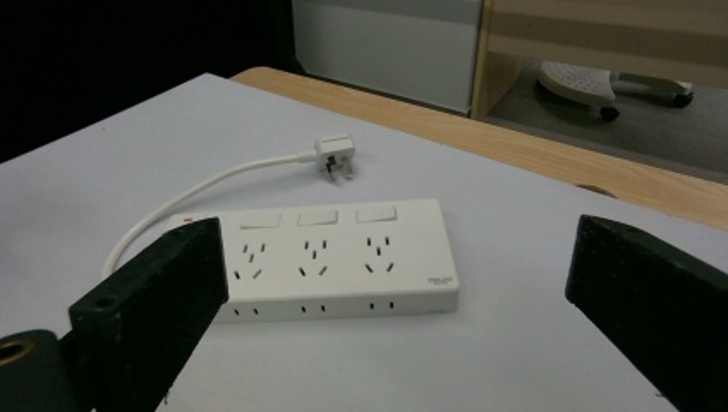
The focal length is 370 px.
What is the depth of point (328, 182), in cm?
35.2
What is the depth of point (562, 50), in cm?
118.7
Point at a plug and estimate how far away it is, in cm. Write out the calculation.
Location: (335, 146)
Edges: (333, 137), (337, 174)
Size in the image = sqrt((337 - 333)^2 + (174 - 137)^2) = 37 px
Physical size: about 3.5 cm
Distance = focal length * physical size / size in the image = 370 * 3.5 / 37 = 35.0 cm
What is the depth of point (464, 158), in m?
0.36
